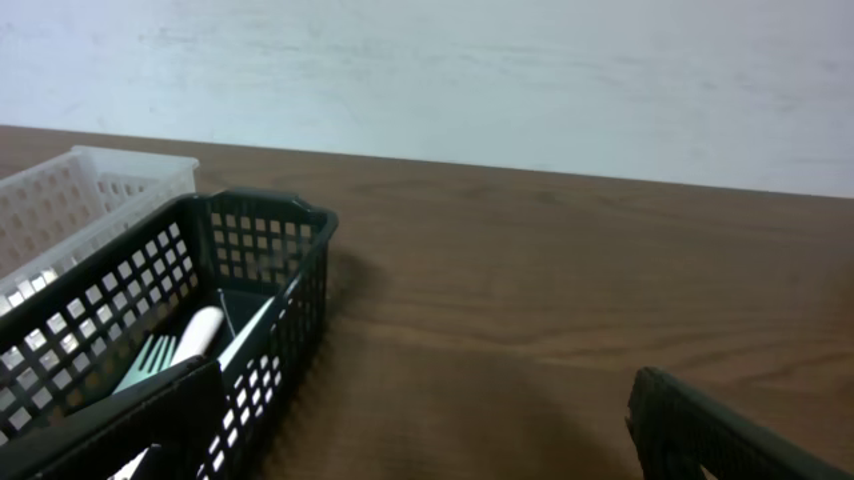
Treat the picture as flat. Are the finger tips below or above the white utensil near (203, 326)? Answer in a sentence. In the picture, the finger tips are below the white utensil near (203, 326).
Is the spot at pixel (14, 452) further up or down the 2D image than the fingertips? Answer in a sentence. The spot at pixel (14, 452) is further down in the 2D image.
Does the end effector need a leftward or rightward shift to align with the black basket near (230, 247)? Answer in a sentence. To reach the black basket near (230, 247), the hand has to go left.
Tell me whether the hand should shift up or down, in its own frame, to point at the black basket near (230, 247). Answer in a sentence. In the gripper's own frame, the vertical direction toward the black basket near (230, 247) is down.
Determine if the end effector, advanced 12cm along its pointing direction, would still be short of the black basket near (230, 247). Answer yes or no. Yes
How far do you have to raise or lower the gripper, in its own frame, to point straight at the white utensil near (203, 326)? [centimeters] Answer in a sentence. The up/down offset of the white utensil near (203, 326) from the tool axis, in the gripper's frame, is 11.6cm down.
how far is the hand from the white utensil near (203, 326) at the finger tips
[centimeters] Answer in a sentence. The straight-line distance between the gripper tips and the white utensil near (203, 326) is 27.0cm.
